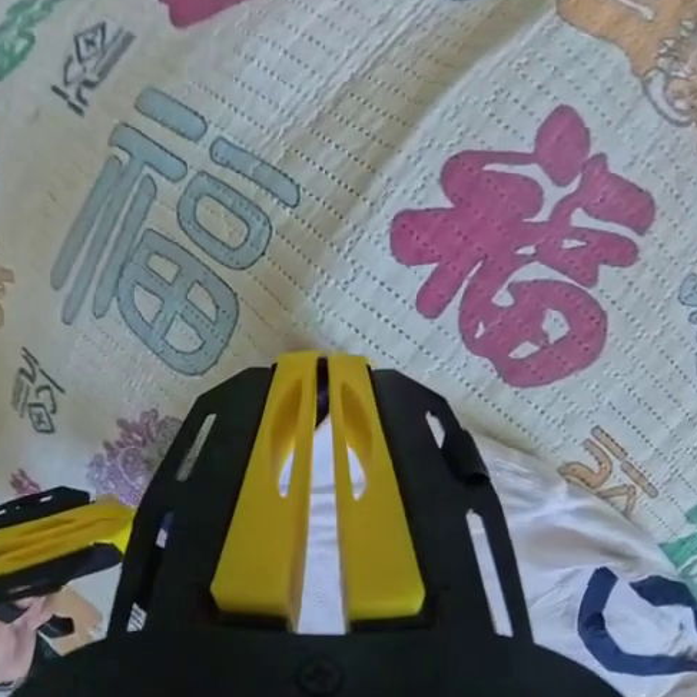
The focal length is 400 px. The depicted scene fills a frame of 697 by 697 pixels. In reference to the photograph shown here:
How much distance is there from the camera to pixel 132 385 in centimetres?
22.6

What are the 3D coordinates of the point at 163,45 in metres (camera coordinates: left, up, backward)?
(0.103, 0.176, -0.178)

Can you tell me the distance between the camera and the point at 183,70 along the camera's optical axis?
180 mm

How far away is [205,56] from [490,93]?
14.8 centimetres

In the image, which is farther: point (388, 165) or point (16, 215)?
point (16, 215)

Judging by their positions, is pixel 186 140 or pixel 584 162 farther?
pixel 186 140

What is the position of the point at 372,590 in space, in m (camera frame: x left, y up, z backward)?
(-0.004, -0.039, -0.058)

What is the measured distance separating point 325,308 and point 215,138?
0.11 meters

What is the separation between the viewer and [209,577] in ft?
0.19

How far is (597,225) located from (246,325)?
18.0 centimetres

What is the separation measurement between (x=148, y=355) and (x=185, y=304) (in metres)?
0.04

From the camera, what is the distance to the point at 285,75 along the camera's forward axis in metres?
0.17

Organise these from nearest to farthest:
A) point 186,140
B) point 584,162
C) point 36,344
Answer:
point 584,162, point 186,140, point 36,344

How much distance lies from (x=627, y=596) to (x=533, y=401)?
0.518ft

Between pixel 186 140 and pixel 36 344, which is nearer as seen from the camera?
pixel 186 140

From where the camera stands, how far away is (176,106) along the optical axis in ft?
0.61

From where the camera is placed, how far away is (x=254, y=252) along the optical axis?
19.6 centimetres

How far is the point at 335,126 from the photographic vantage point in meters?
0.17

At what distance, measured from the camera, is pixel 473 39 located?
0.15m

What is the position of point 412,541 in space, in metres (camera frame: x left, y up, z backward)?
(-0.012, -0.034, -0.066)

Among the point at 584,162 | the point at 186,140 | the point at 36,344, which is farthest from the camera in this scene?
the point at 36,344

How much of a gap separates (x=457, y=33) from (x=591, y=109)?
0.07 metres

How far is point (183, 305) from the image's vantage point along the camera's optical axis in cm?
20.9
